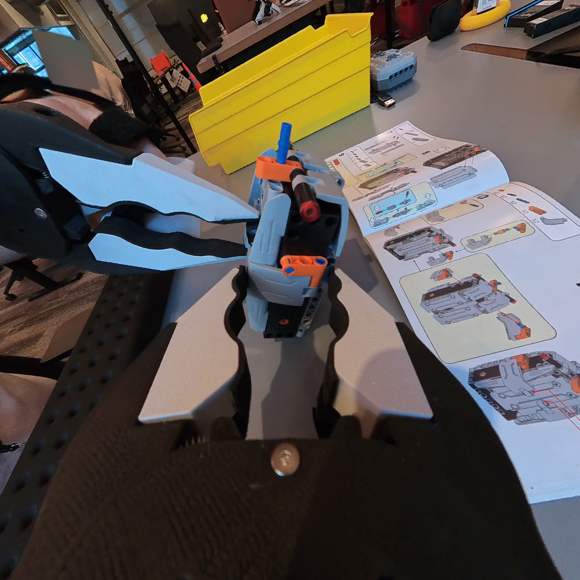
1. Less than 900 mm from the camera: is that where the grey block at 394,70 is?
yes
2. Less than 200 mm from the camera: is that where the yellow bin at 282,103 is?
no
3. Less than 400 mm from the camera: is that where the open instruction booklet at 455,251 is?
yes
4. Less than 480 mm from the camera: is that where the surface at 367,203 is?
yes
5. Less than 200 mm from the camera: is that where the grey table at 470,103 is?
no
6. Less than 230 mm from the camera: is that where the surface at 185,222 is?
yes
